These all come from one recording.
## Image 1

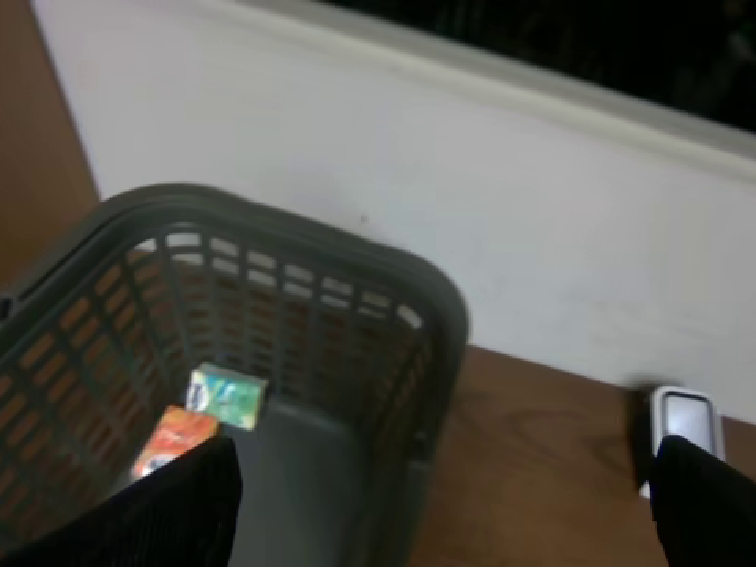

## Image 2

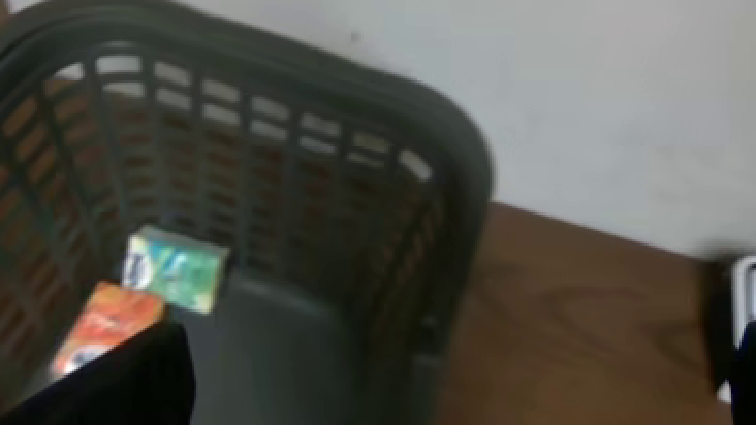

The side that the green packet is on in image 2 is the left.
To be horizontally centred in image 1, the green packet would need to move right.
